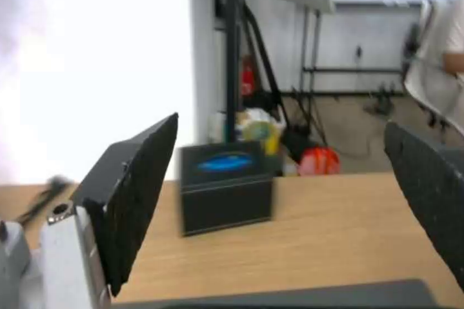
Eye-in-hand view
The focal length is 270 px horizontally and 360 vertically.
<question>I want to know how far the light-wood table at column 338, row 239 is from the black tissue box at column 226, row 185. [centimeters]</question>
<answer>25.9 cm</answer>
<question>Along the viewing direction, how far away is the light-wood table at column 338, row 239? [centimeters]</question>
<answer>58.3 cm</answer>
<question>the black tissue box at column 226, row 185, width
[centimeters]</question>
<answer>19.3 cm</answer>
